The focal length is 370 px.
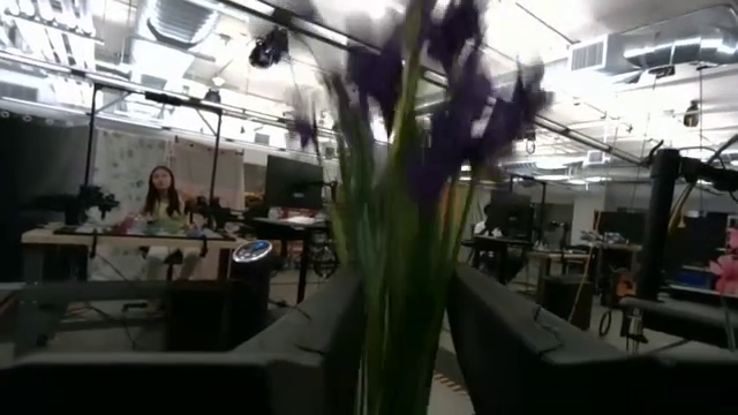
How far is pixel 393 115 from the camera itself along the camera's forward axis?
0.309ft

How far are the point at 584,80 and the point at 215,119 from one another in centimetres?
347.6

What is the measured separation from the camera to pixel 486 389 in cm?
7.8

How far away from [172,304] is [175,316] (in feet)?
0.248

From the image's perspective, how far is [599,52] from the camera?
132.55 inches

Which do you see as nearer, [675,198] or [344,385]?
[344,385]

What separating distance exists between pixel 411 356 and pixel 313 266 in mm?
3507

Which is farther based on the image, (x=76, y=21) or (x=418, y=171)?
(x=76, y=21)

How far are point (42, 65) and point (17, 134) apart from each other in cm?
125.2

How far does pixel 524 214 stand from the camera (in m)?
4.240

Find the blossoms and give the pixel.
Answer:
(449,69)

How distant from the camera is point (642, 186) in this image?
14.416 ft

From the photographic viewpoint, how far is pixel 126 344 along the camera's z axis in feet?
7.886

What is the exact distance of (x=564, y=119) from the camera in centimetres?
440.9

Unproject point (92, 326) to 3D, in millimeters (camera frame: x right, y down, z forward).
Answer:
(-1833, 760, 2423)

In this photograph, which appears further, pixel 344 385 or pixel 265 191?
pixel 265 191

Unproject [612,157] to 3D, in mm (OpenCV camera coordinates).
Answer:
(2863, -638, 4410)

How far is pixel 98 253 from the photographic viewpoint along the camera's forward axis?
2.274 meters
